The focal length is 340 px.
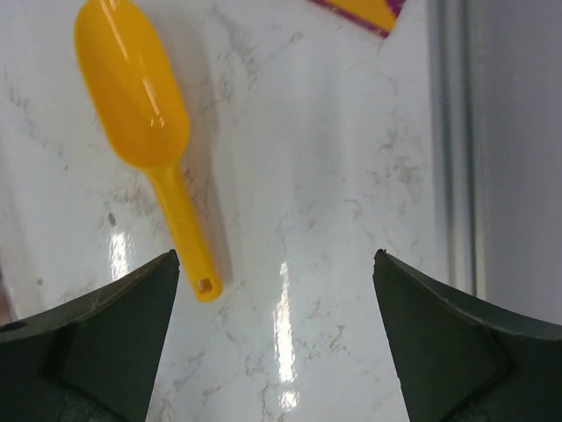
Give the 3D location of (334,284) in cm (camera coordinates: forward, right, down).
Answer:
(30.0, 4.8, 6.3)

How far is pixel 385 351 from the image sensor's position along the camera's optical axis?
306 millimetres

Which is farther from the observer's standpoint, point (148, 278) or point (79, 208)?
point (79, 208)

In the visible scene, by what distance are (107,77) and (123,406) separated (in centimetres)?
21.8

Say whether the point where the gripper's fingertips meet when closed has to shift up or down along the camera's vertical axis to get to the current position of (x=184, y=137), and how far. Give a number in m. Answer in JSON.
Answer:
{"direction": "up", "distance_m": 0.075}

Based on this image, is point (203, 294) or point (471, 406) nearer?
point (471, 406)

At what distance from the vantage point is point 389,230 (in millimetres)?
300

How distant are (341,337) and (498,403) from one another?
9.75 inches

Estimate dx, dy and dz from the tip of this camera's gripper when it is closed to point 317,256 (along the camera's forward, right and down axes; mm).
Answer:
(150, 35, 18)

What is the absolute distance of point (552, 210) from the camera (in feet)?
0.802

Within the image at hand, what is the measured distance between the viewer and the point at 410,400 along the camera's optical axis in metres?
0.107

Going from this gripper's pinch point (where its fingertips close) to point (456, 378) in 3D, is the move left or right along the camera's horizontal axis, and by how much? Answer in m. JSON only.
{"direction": "right", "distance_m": 0.043}

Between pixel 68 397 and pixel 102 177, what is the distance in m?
0.248

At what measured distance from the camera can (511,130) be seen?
27.6 centimetres

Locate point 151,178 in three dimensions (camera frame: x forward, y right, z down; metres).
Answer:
(0.257, -0.096, -0.025)

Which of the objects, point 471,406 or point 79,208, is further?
point 79,208

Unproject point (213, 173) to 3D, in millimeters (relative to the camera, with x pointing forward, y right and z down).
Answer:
(291, -55, -32)

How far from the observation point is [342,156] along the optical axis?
11.63 inches

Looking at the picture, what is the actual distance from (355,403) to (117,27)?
35.4cm

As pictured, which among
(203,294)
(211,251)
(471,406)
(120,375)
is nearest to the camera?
(471,406)

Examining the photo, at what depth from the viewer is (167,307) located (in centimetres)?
13.3

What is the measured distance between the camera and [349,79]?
292 millimetres

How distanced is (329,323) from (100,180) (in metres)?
0.232

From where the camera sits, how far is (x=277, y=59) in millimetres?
289

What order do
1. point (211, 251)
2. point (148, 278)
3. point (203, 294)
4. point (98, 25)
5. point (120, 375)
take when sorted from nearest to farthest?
point (120, 375) < point (148, 278) < point (98, 25) < point (203, 294) < point (211, 251)

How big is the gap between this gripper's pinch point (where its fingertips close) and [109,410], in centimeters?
8.0

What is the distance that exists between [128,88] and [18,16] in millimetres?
131
